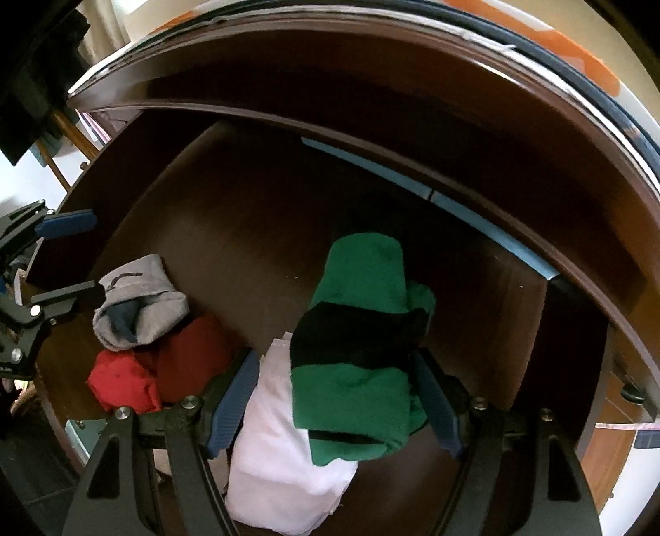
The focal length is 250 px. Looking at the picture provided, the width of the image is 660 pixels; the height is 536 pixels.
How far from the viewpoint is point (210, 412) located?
68mm

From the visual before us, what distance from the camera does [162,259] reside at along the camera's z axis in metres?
0.172

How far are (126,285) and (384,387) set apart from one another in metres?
0.179

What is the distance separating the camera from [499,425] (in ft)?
0.192

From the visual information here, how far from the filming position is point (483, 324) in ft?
0.473

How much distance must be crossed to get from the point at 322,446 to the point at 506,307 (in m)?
0.147

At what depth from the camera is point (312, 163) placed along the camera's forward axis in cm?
18.9

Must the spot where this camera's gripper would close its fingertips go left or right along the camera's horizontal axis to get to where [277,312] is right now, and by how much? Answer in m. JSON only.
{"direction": "left", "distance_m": 0.036}

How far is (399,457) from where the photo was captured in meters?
0.126

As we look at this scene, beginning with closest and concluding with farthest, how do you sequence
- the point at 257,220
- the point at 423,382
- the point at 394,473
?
the point at 423,382 < the point at 394,473 < the point at 257,220

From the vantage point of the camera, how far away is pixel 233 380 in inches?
3.43

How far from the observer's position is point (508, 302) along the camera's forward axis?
14.6 centimetres

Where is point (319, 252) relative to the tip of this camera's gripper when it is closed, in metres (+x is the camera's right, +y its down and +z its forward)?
(-0.010, -0.057, 0.036)

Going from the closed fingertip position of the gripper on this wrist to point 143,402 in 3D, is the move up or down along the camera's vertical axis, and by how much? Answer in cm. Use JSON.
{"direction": "down", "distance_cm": 4.5}

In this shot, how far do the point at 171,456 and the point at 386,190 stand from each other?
194mm

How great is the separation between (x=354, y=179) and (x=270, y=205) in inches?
2.61

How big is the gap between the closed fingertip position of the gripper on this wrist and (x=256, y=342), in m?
0.054

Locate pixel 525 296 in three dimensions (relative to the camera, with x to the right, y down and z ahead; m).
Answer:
(0.141, 0.010, 0.146)

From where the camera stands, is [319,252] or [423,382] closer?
[423,382]

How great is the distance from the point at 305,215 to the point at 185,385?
0.464 feet

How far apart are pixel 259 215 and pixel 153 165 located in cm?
15.3

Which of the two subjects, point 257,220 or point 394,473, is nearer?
point 394,473

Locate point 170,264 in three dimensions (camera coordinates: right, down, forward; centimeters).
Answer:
(-12.9, -1.5, 17.0)

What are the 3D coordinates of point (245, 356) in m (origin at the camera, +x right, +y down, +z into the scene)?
(-0.038, 0.032, 0.102)

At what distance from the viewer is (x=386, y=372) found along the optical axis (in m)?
0.102

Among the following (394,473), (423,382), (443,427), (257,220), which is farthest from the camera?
(257,220)
